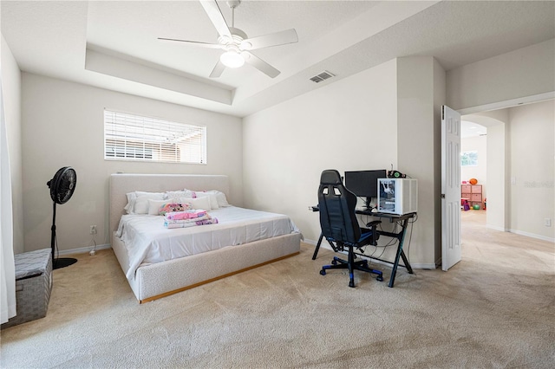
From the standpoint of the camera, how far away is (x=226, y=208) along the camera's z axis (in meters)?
4.42

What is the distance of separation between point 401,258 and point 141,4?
4013mm

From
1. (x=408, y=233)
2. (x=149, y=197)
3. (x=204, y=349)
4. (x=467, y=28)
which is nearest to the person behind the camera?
(x=204, y=349)

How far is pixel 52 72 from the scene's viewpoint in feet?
10.8

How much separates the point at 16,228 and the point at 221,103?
348cm

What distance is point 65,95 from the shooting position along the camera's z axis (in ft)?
11.7

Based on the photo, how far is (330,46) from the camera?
2.90 m

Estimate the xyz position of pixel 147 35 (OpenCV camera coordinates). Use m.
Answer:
(-1.62, -1.86, 2.91)

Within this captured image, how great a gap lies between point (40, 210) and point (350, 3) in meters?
4.86

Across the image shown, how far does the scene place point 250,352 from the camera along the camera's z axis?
1556 millimetres

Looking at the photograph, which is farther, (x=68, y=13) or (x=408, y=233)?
(x=408, y=233)

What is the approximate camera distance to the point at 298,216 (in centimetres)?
431

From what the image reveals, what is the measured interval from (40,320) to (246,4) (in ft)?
11.2

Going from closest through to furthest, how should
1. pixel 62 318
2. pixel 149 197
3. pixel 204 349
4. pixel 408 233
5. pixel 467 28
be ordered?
pixel 204 349
pixel 62 318
pixel 467 28
pixel 408 233
pixel 149 197

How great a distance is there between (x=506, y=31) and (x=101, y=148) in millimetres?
5614

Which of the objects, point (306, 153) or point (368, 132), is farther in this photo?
point (306, 153)

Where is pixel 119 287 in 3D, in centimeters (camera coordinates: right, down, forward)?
(-169, 110, 249)

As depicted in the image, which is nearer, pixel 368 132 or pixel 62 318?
pixel 62 318

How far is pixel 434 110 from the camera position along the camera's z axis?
2920mm

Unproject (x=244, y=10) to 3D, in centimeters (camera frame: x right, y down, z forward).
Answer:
(-36, -185, 248)

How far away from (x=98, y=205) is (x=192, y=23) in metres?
3.20

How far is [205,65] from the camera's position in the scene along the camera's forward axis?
3660 millimetres

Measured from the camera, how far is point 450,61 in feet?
9.89
